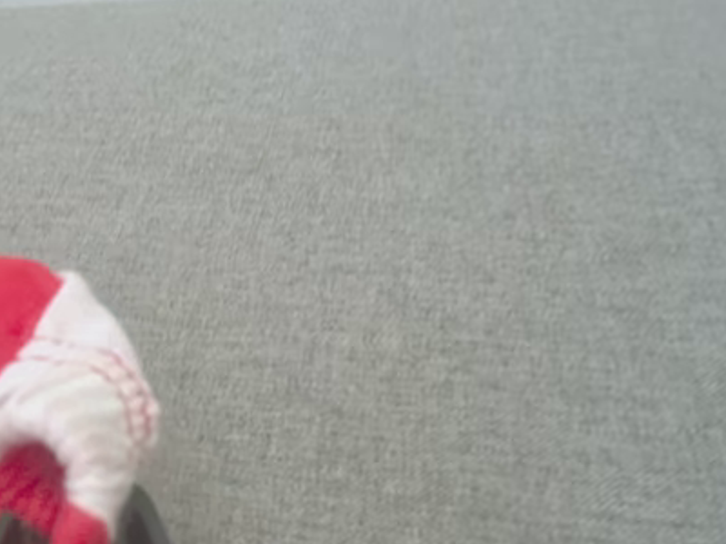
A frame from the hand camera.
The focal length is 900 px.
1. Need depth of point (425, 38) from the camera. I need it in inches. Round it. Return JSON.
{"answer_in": 12}
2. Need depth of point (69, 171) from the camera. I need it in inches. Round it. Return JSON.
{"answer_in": 9}
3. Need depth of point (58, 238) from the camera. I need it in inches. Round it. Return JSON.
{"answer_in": 8}
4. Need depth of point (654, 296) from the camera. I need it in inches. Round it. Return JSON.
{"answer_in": 8}
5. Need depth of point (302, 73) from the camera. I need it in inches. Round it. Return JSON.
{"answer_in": 11}
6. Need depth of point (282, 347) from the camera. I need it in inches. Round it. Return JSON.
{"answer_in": 7}
